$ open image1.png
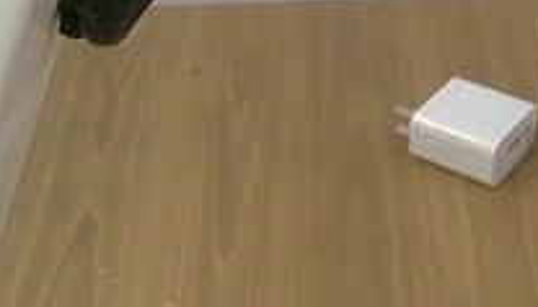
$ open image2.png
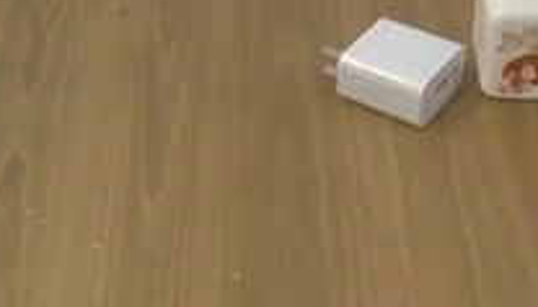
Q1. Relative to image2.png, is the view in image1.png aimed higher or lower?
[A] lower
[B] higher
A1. B

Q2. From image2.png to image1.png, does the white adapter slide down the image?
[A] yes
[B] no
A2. A

